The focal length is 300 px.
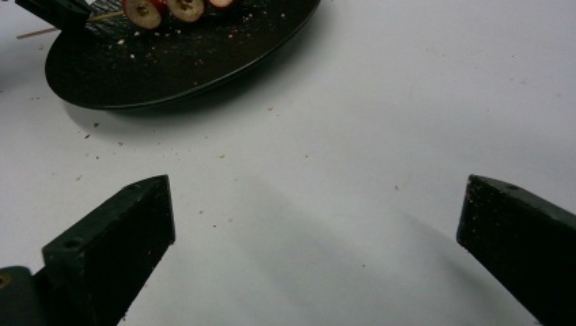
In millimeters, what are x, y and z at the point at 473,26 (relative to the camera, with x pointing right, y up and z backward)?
(113, 83, -177)

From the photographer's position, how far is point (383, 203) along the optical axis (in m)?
0.122

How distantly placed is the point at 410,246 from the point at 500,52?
12.6 centimetres

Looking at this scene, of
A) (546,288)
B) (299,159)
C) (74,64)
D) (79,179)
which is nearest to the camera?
(546,288)

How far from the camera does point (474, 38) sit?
0.170 m

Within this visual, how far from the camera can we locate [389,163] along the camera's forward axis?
0.132m

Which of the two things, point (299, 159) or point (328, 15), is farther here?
point (328, 15)

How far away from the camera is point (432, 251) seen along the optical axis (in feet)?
0.351

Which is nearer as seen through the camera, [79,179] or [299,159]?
[299,159]

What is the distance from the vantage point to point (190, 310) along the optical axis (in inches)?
4.37

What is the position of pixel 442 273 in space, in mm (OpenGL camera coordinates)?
(54, -38, -102)

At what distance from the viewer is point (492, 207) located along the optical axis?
2.98 inches

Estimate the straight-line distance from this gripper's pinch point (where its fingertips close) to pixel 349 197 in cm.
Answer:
2.4

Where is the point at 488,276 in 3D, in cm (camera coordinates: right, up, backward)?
(6.8, -3.8, -9.9)

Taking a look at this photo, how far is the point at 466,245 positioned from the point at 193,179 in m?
0.119

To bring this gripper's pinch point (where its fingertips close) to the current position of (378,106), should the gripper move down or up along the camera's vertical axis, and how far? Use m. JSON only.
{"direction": "up", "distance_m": 0.038}

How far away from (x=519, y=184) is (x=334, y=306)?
87 millimetres

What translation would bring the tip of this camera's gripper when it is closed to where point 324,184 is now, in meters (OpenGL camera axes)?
(0.008, -0.001, -0.020)

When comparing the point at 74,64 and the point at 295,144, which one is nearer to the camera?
the point at 295,144

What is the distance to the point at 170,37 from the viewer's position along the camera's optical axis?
0.222 metres

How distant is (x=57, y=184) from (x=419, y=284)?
18.9 cm

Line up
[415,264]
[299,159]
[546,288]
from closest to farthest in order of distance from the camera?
[546,288] < [415,264] < [299,159]

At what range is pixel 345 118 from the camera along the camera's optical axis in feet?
0.501

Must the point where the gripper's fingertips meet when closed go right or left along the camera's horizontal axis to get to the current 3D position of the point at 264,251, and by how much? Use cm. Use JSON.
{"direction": "left", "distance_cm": 1.8}

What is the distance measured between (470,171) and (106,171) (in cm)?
18.2

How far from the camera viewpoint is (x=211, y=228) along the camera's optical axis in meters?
0.130
